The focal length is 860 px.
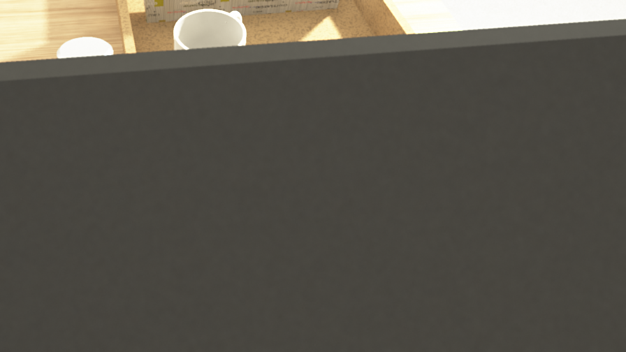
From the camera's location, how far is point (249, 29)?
1355 millimetres

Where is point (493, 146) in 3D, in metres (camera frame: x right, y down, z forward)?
(0.115, -0.019, 0.550)

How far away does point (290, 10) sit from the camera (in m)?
1.406

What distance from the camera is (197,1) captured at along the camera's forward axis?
1333mm

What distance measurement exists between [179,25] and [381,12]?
0.350m

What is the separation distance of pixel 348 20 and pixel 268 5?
0.431ft

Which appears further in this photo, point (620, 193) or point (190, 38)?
point (190, 38)

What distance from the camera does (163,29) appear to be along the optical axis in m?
1.343

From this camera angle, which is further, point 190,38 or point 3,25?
point 3,25

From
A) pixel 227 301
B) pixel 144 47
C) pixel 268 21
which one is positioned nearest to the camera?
pixel 227 301

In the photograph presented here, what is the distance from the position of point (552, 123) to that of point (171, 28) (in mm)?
901

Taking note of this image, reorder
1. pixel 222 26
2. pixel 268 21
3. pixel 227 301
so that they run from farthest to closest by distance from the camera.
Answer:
pixel 268 21
pixel 222 26
pixel 227 301

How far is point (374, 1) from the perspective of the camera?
4.381 ft

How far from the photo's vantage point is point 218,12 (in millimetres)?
1118

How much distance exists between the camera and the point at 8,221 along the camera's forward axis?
504mm

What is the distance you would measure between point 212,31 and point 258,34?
0.685 ft

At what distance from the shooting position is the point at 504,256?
616 mm

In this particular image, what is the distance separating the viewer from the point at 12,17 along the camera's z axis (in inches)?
53.66

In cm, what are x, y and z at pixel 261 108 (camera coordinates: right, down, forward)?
(-2.9, -3.9, 49.5)

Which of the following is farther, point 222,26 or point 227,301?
point 222,26

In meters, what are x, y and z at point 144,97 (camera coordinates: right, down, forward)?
(-0.093, -0.043, 0.474)

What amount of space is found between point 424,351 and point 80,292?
0.871ft

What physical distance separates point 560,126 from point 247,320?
9.71 inches
